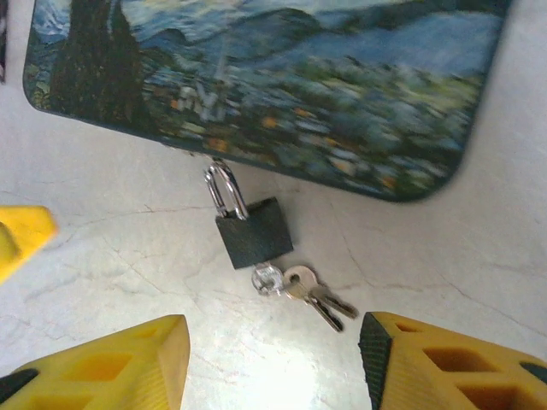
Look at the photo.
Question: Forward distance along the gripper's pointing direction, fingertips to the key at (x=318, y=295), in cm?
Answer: Still 6.4 cm.

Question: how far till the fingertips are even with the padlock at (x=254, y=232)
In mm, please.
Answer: 72 mm in the pointing direction.

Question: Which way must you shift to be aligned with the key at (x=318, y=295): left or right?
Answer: I'd say right.

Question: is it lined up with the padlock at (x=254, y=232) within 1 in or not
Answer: Yes.

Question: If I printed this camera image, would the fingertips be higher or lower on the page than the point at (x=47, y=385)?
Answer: In the camera image, the fingertips appear higher than the point at (x=47, y=385).

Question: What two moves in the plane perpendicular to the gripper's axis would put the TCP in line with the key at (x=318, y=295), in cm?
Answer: Shift 2.3 cm right and 4.3 cm down.

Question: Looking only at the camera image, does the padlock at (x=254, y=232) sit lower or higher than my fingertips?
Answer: The padlock at (x=254, y=232) is higher in the camera image.

